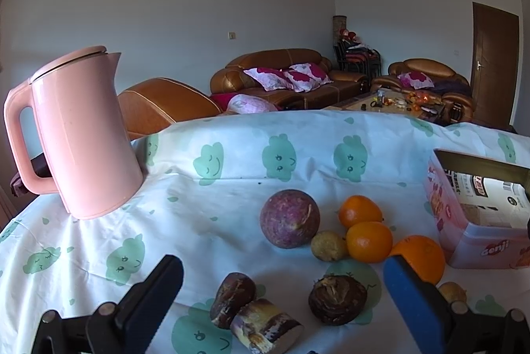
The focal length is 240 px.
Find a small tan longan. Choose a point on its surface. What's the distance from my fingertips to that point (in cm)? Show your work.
Where the fingertips would meet: pixel (281, 250), depth: about 13.1 cm
Small tan longan: pixel (328, 246), depth: about 18.4 cm
Ahead = object depth - fingertip depth = 18.4 - 13.1 = 5.3 cm
Right of the fingertips: about 3.7 cm
Down from the fingertips: about 1.1 cm
Distance = sqrt(ahead^2 + right^2 + down^2) = sqrt(5.3^2 + 3.7^2 + 1.1^2) = 6.6 cm
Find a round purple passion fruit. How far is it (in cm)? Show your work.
Pixel: (289, 218)
Opposite edges: (260, 223), (319, 213)
Size in pixels = sqrt((319 - 260)^2 + (223 - 213)^2) = 60 px
Physical size: about 4.9 cm
Depth = focal length * physical size / size in pixels = 240 * 4.9 / 60 = 19.6 cm
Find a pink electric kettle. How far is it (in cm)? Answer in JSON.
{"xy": [80, 135], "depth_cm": 21.2}
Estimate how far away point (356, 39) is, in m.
3.63
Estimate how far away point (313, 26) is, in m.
3.36
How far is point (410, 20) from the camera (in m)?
2.96
